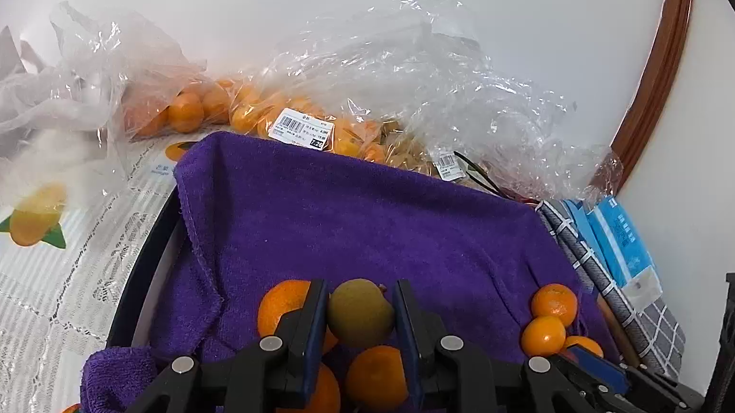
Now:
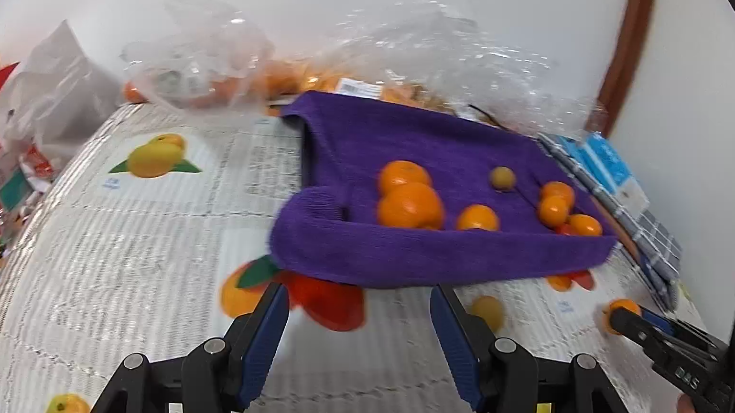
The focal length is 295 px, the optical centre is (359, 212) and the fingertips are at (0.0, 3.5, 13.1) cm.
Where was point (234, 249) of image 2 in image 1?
[67, 380]
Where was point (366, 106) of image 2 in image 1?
[295, 158]
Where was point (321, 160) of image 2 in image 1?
[191, 257]
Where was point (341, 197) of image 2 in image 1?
[197, 334]
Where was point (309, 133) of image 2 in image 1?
[179, 212]
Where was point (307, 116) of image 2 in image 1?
[182, 184]
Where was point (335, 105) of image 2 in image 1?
[249, 155]
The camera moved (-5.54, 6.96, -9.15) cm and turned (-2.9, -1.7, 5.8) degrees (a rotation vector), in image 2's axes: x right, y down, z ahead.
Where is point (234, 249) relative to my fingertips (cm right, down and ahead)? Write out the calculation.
Match in image 1: (67, 380)
Lens distortion: too large to triangulate
Depth by eye ≈ 16.8 cm
Right of the camera ≈ -7.7 cm
Down from the camera ≈ 2.3 cm
Offset = (right, down, depth) − fingertips = (-7.7, 2.3, 16.8) − (0.0, 3.5, 13.1) = (-7.7, -1.2, 3.7) cm
Is that point where the fingertips would close? no
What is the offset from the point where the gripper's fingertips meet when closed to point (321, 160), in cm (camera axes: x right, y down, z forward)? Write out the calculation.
Match in image 1: (191, 257)
Lens distortion: too large to triangulate
Depth by eye ≈ 23.7 cm
Right of the camera = (x − centre x) × depth ÷ focal length = (321 − 359) × 23.7 ÷ 295 = -3.1 cm
Down from the camera = (y − centre y) × depth ÷ focal length = (160 − 212) × 23.7 ÷ 295 = -4.2 cm
Offset = (right, down, depth) − fingertips = (-3.1, -4.2, 23.7) − (0.0, 3.5, 13.1) = (-3.1, -7.7, 10.6) cm
Is that point where the fingertips would close? no
